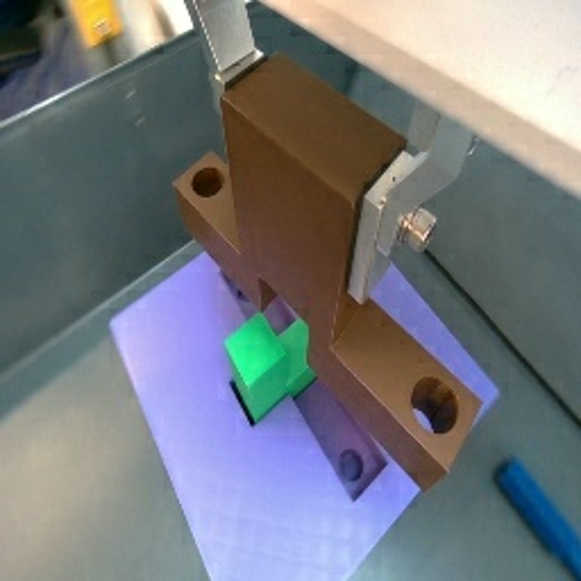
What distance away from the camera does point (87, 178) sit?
0.314 meters

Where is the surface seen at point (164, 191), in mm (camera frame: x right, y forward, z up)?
(-123, 364, 76)

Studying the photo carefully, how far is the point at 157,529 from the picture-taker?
0.932 ft

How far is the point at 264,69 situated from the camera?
0.132 m

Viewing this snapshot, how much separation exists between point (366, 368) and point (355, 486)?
5.42 inches

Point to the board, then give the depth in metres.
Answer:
[200,432], 0.264 metres

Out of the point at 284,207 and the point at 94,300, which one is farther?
the point at 94,300

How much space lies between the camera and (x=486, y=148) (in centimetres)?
34.6

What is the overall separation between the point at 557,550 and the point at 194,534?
0.877 feet

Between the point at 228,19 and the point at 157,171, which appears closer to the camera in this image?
the point at 228,19

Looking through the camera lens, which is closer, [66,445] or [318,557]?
[318,557]

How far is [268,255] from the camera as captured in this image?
0.524 feet

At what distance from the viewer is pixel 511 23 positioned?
0.189 feet

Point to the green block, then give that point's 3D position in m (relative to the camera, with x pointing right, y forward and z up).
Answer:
(268,364), at (-0.010, 0.228, -0.036)

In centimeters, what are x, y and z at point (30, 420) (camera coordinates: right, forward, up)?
(-23.2, 32.1, -9.0)

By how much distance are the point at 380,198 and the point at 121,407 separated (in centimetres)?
30.3

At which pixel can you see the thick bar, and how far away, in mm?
(296, 205), 124 mm

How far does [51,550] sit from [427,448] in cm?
29.9

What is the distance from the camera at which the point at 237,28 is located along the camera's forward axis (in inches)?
5.10

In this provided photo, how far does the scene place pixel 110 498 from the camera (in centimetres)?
29.4
